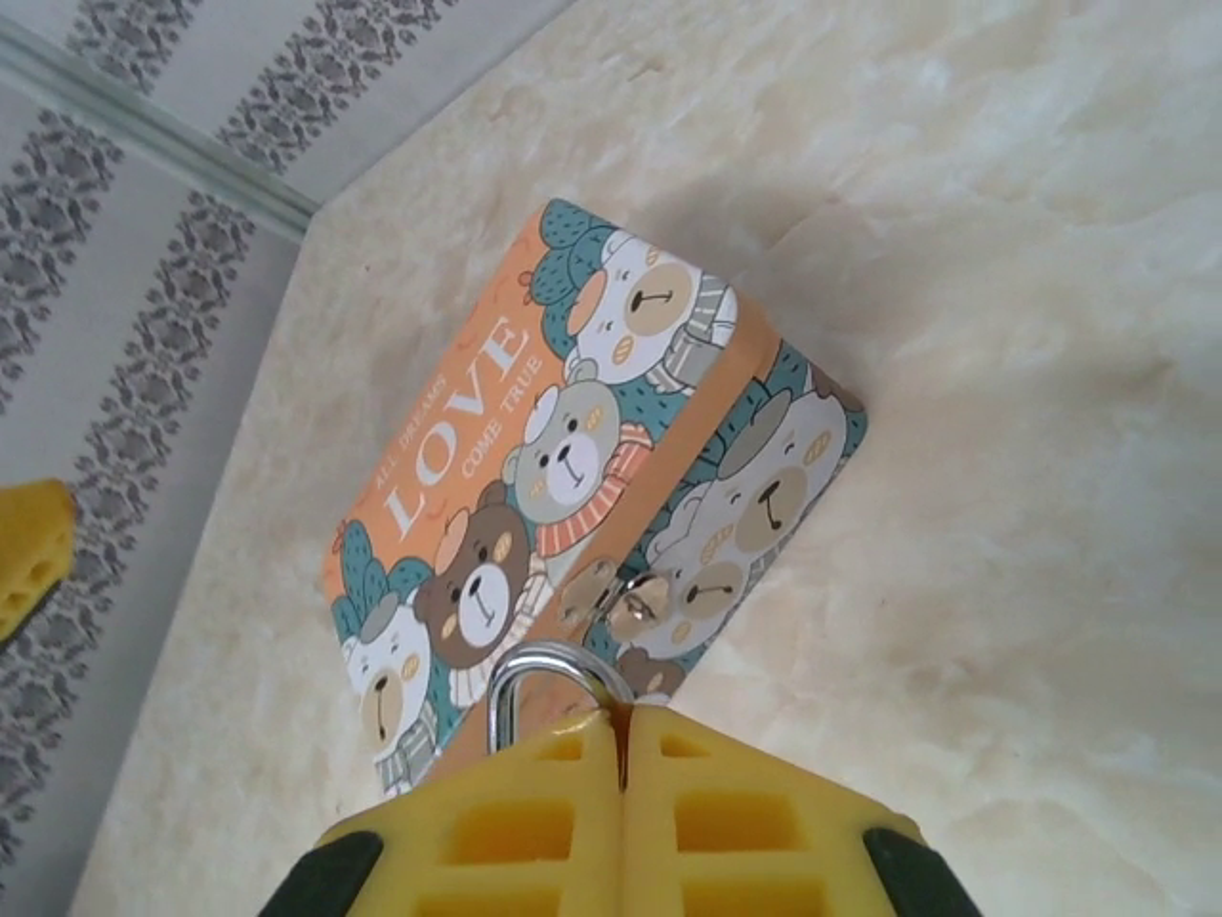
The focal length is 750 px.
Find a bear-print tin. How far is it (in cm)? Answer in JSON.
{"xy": [617, 444], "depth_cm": 19.7}
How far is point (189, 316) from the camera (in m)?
0.768
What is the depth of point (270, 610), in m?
0.511
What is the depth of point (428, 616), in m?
0.233
